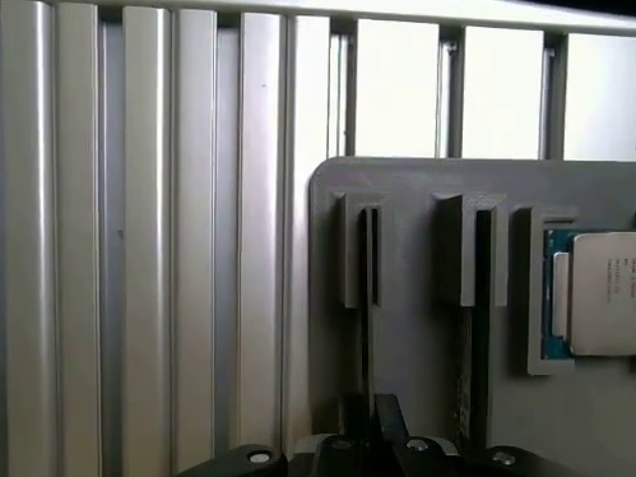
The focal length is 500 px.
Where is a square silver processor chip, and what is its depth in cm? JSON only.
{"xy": [617, 292], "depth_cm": 16.9}
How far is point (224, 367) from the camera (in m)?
0.182
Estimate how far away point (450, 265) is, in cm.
16.5
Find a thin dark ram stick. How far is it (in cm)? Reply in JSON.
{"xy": [368, 299], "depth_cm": 15.2}
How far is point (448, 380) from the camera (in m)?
0.179
